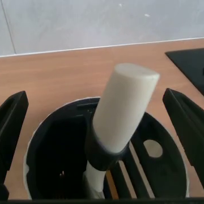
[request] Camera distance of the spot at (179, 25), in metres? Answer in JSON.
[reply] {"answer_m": 0.728}
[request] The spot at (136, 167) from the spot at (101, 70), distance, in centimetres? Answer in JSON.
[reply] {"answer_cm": 43.9}
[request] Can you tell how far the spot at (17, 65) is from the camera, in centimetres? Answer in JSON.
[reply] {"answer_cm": 54.2}
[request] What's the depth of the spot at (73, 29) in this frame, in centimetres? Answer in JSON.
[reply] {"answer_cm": 59.9}
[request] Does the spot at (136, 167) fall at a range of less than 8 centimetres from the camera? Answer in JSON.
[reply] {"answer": false}
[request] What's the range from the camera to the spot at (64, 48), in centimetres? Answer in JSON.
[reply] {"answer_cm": 63.4}
